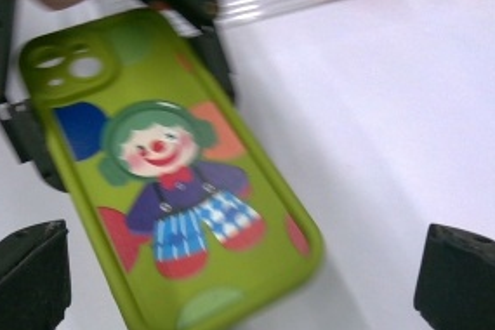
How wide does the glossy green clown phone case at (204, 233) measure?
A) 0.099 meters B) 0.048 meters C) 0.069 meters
C

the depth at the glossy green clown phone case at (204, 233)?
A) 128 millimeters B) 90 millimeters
A

